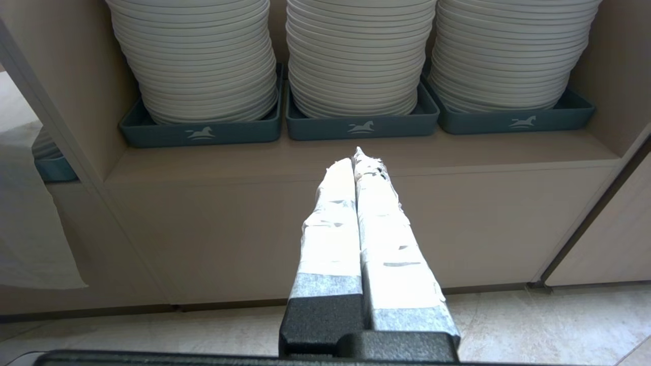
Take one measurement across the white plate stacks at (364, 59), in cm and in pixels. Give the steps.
Real span ≈ 22.0 cm
Edge pixels: (289, 59), (424, 59)
Apparent span = 424 - 289 = 135 px
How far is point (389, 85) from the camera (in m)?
0.504
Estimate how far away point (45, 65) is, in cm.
38.1
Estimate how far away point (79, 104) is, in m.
0.433
